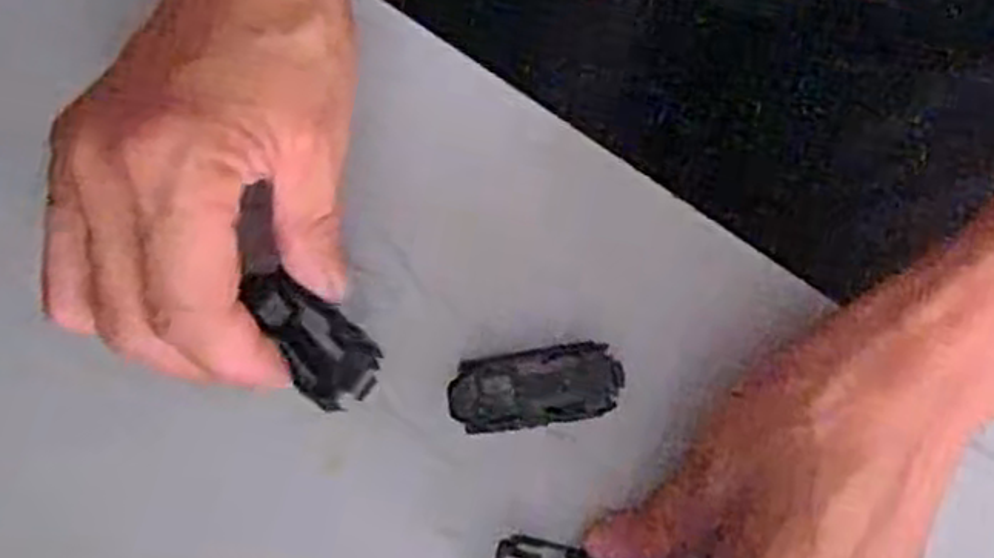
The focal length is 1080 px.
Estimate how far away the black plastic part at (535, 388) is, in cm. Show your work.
Edge pixels: (446, 401), (625, 375)
Actual span ≈ 5.4 cm
Span in the image = √((625 - 446)² + (401 - 375)²) = 181 px
Depth = focal length · actual span / span in the image = 1080 · 5.4 / 181 = 32.2 cm
